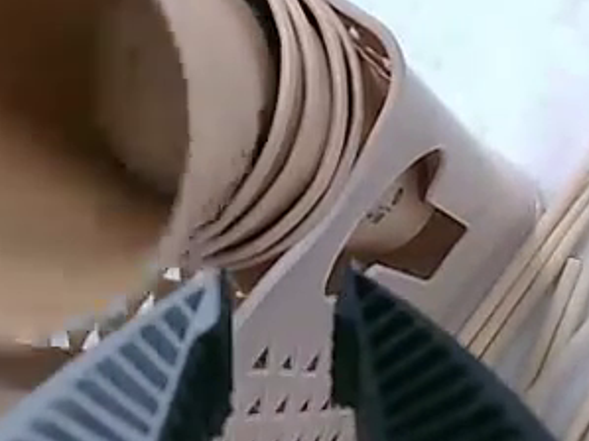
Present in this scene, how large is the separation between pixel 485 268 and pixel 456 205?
0.058 m

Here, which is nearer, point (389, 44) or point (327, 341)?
point (389, 44)

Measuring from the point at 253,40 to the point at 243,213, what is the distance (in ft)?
0.120

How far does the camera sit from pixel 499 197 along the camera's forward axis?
288mm

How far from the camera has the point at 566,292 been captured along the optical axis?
1.035 feet

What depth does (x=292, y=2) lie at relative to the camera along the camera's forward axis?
0.599 ft

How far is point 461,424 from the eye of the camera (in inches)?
3.91

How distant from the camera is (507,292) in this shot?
32.3cm

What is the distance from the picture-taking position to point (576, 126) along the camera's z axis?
322mm

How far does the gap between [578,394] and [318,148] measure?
0.169 metres

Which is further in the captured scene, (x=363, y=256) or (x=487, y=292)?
(x=487, y=292)

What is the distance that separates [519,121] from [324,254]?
143 mm

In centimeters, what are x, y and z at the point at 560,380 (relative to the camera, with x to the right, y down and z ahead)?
(8.9, 5.4, 31.3)

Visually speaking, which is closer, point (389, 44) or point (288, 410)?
point (389, 44)

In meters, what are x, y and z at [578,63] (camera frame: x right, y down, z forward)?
(0.102, -0.057, 0.323)

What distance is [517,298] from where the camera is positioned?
1.054ft

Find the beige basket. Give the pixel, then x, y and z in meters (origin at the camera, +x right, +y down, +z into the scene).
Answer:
(442,182), at (0.040, -0.011, 0.245)

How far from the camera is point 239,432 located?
0.806ft
